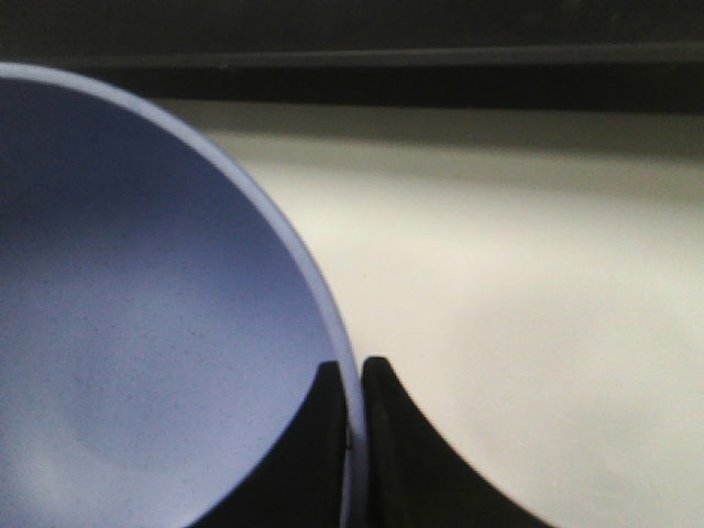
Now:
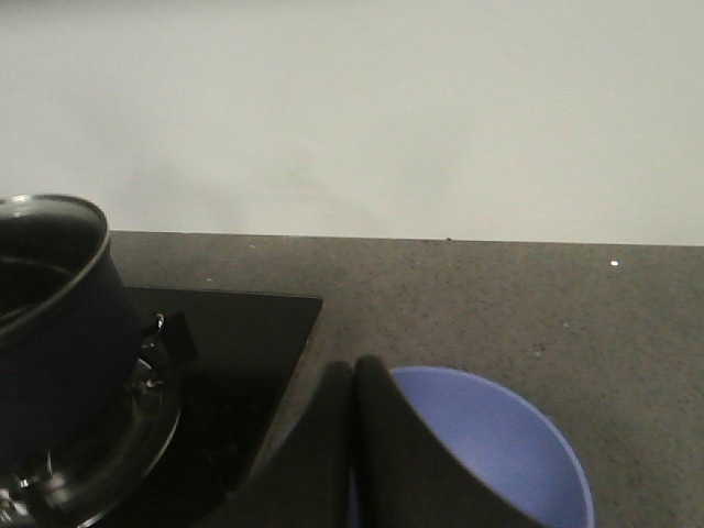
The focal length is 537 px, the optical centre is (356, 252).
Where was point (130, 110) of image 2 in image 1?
[351, 330]
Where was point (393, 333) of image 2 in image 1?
out of view
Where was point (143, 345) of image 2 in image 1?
out of view
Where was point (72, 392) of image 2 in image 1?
out of view
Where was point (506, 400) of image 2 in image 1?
out of view
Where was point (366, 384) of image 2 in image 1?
on the gripper
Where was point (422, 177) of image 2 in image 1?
out of view
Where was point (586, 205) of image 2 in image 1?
out of view
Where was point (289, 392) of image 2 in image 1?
out of view
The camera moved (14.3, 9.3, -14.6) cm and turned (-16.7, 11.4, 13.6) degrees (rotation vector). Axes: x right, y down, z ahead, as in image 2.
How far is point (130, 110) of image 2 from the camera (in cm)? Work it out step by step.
In image 1: (351, 330)
Lens distortion: small
Without the rotation = (351, 330) rotated by (16.7, -11.4, -13.6) degrees = (243, 185)
Shift in x = 243 - 130 = 113 px
Pixels from centre = 243 - 356 = -113 px
Depth = (focal length × move right - pixels from centre × move ahead) / shift = (537 × 14.3 - (-113) × (-14.6)) / 113 = (7679.1 - 1649.8) / 113 = 6029.3 / 113 = 53.4 cm
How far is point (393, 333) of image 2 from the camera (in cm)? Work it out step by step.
In image 1: out of view, so can't triangulate
Estimated depth ≈ 43.8 cm
